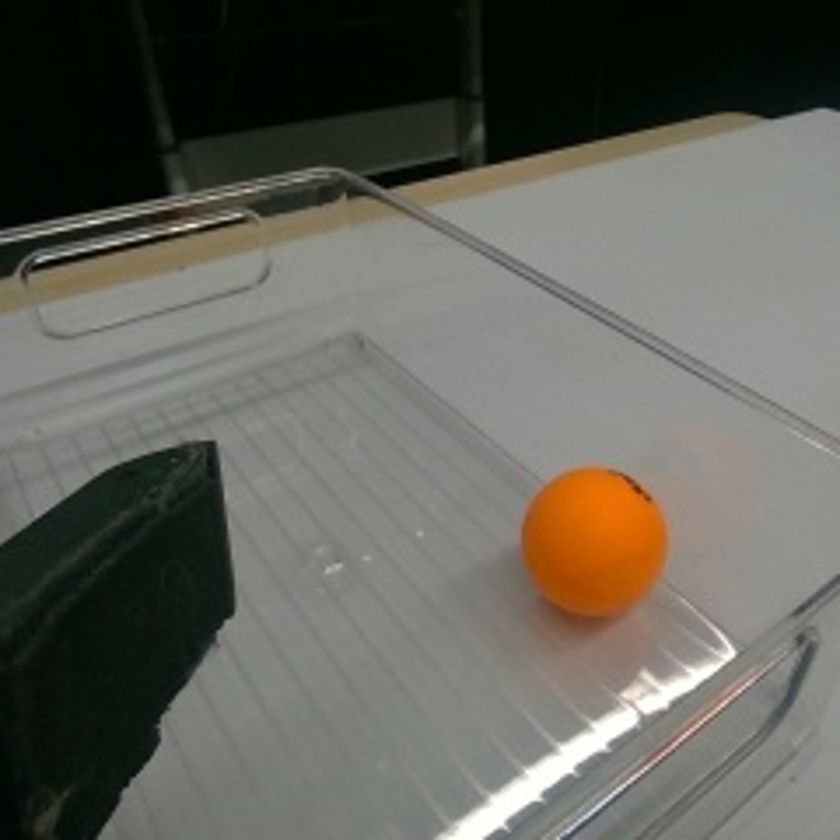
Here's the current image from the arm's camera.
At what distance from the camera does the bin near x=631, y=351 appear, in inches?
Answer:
about 8.1 inches
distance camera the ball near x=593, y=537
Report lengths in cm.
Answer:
about 20.0 centimetres
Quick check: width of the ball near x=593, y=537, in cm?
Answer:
about 3.9 centimetres
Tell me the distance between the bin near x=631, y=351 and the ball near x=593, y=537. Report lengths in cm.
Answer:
about 5.1 centimetres
